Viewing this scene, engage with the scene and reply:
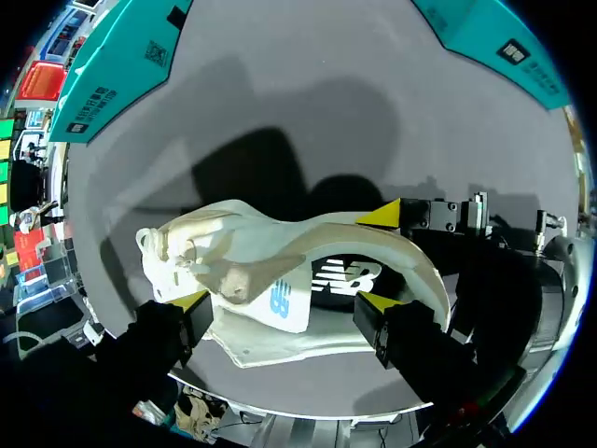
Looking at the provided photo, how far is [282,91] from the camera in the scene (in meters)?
0.173

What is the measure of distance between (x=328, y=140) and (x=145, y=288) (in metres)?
0.369

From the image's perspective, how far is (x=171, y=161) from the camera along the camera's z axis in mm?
212

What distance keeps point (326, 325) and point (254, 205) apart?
5.17 inches

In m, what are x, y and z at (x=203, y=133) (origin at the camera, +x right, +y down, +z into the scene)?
(-0.103, -0.104, 0.198)

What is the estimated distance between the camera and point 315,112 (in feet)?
0.560

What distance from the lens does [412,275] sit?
0.293 ft

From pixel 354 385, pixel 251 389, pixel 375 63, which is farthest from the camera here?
pixel 251 389

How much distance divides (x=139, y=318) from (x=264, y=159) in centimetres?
17.3

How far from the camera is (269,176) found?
0.191 meters

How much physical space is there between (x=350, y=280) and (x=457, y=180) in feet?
0.513

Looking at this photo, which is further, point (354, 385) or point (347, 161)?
point (354, 385)

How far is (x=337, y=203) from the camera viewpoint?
0.182m

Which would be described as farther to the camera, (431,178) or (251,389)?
(251,389)

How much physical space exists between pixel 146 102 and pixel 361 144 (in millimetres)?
327

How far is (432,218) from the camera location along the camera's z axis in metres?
0.108

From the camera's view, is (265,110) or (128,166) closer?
(265,110)

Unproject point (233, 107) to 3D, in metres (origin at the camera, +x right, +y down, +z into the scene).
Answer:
(-0.064, -0.128, 0.186)

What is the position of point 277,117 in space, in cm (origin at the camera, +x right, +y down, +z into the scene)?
(-1.4, -10.7, 17.9)

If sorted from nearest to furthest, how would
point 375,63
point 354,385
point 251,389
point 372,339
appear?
point 372,339 < point 375,63 < point 354,385 < point 251,389

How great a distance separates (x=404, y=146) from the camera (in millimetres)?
158

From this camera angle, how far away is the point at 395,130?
15.8cm

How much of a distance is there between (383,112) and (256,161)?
13.8 centimetres
